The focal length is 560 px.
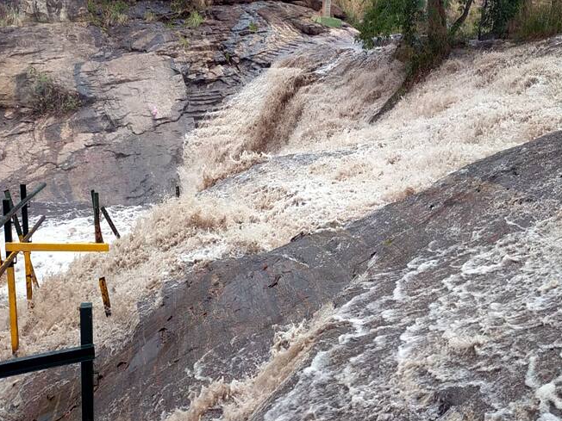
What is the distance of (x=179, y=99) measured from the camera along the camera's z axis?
11.4 metres

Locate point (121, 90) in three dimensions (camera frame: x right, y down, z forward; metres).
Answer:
(-3.18, -2.38, 11.30)

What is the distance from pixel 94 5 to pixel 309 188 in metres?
9.99

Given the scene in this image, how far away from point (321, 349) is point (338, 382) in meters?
0.29

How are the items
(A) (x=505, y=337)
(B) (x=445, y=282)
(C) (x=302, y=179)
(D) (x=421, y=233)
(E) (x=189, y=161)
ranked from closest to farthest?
(A) (x=505, y=337)
(B) (x=445, y=282)
(D) (x=421, y=233)
(C) (x=302, y=179)
(E) (x=189, y=161)

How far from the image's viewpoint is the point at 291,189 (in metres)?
5.58

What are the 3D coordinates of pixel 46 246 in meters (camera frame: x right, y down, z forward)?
(-1.60, 0.25, 3.88)

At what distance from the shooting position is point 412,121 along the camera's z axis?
23.0ft

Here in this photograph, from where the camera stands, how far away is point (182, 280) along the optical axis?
14.5ft

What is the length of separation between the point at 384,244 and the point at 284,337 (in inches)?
41.9

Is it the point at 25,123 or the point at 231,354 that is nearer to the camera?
the point at 231,354

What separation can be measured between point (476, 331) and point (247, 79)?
10101 millimetres

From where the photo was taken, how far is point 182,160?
1019 cm

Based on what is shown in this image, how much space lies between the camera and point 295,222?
15.6 feet

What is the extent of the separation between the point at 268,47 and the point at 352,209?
29.2 feet

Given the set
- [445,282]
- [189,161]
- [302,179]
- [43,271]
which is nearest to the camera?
[445,282]

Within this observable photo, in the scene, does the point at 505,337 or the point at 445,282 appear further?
the point at 445,282

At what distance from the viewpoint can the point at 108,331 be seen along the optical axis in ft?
13.7

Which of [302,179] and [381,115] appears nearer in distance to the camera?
[302,179]

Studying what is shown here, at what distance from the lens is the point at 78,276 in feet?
17.9

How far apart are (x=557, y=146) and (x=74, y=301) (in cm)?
413

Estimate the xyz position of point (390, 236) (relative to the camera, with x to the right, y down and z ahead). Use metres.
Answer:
(0.78, 0.18, 3.98)

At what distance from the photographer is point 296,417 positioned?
7.84 feet
